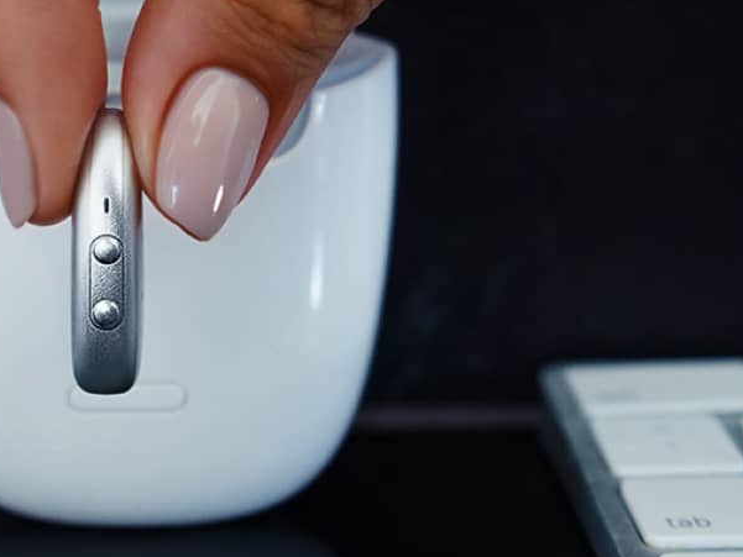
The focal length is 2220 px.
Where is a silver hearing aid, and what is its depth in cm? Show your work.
Position in the image: (105, 261)
Endpoints: (105, 390), (108, 109)
Size in pixels = √((108 − 105)² + (390 − 109)²) = 281 px
Actual size ≈ 2.6 cm
Depth = focal length × actual size ÷ size in pixels = 2220 × 2.6 ÷ 281 = 20.5 cm
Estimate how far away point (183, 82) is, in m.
0.198
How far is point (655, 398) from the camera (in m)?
0.268
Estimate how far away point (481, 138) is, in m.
0.281
